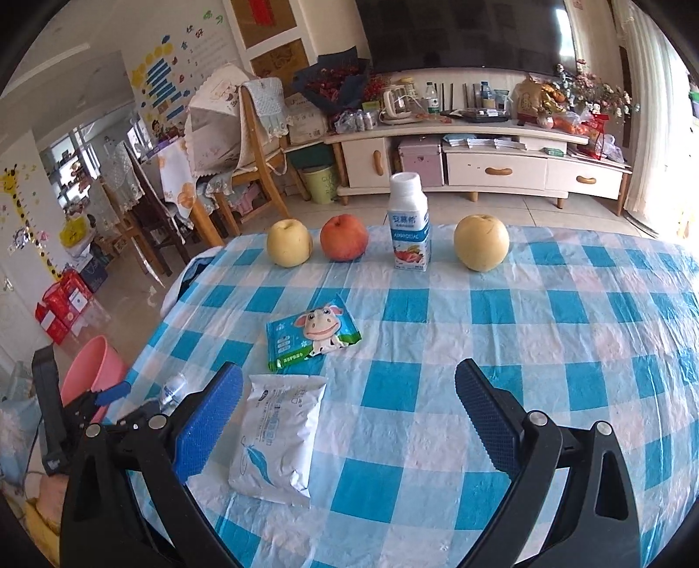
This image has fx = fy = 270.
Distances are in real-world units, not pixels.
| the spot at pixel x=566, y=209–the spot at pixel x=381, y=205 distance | 113.7cm |
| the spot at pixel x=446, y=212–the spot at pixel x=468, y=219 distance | 108.7cm |
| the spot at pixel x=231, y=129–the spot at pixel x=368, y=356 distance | 147.0cm |
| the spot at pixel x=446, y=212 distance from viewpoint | 131.4cm |
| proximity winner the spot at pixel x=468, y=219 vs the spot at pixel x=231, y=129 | The spot at pixel x=468, y=219 |
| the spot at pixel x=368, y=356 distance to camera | 30.0cm |
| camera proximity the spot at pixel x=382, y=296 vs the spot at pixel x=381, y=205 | The spot at pixel x=382, y=296 |
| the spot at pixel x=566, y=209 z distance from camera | 113.4cm |
